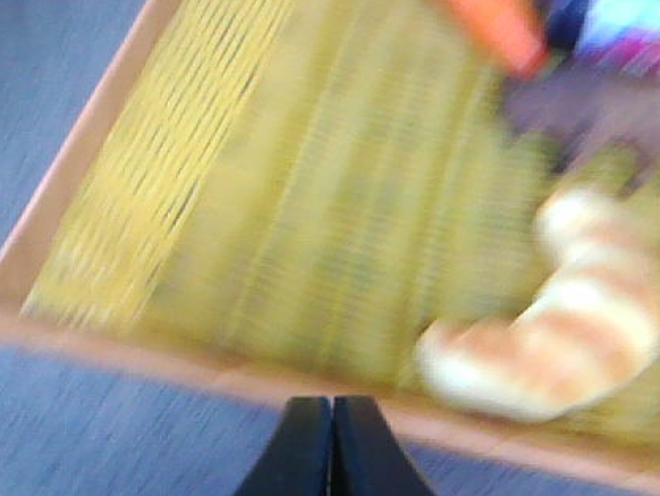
closer to camera (the point at (19,259) vs the point at (0,461)): the point at (19,259)
camera depth of the point at (421,396): 30 cm
the point at (578,35) distance from lens: 40 cm
the point at (292,366) vs the point at (35,162) farther: the point at (35,162)
